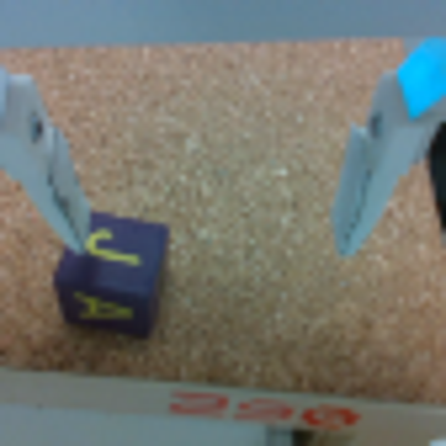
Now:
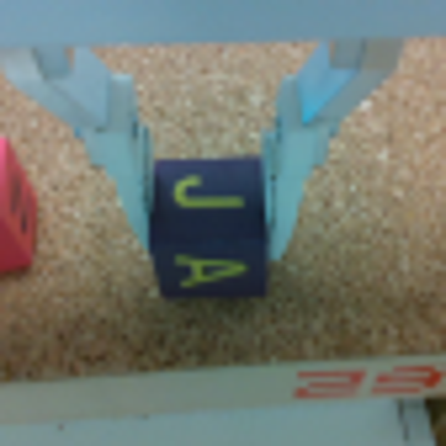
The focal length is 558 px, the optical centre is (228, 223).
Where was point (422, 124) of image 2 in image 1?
[323, 198]
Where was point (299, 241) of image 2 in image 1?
[198, 279]
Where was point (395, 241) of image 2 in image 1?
[277, 294]
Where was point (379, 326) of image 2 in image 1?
[247, 363]
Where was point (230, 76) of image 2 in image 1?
[175, 120]
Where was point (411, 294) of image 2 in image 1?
[279, 340]
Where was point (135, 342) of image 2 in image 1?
[35, 343]
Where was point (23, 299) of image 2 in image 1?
out of view
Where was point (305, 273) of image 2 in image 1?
[196, 307]
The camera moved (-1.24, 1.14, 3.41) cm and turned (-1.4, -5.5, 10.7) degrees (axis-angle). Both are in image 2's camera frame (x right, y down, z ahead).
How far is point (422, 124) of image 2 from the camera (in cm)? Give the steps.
In image 1: (323, 198)
Lens distortion: small
Without the rotation = (323, 198) rotated by (1.4, 5.5, -10.7) degrees = (371, 161)
Disparity in x = 371 − 422 = -51 px
Pixels from centre = 371 − 228 = 143 px
Depth = (focal length × move right − pixels from centre × move ahead) / disparity = (558 × (-1.24) − 143 × 3.41) / (-51) = (-691.92 − 487.63) / (-51) = -1179.55 / (-51) = 23.1 cm
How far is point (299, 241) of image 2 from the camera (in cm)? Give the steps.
In image 1: (198, 279)
Lens distortion: small
Without the rotation = (198, 279) rotated by (1.4, 5.5, -10.7) degrees = (261, 265)
Disparity in x = 261 − 299 = -38 px
Pixels from centre = 261 − 228 = 33 px
Depth = (focal length × move right − pixels from centre × move ahead) / disparity = (558 × (-1.24) − 33 × 3.41) / (-38) = (-691.92 − 112.53) / (-38) = -804.45 / (-38) = 21.2 cm
